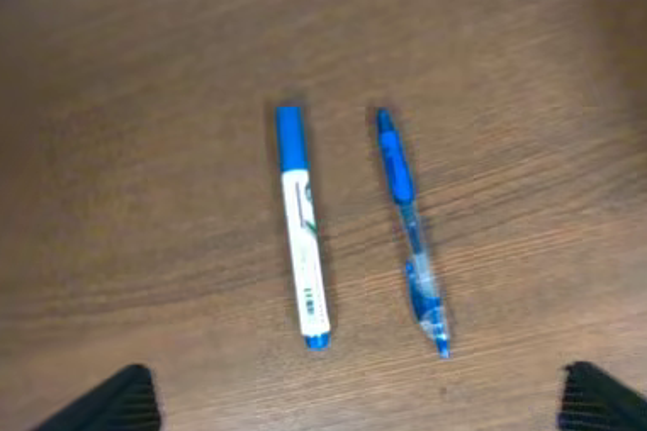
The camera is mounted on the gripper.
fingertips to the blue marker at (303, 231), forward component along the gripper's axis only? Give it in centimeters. 20.2 cm
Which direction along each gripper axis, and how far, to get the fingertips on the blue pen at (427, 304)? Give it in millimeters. right: 34 mm, then down: 116 mm, then forward: 178 mm
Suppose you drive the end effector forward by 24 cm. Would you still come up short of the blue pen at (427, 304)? no
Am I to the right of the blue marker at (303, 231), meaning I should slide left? yes
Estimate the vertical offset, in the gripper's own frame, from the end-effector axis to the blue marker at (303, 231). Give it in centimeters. down: 8.4 cm
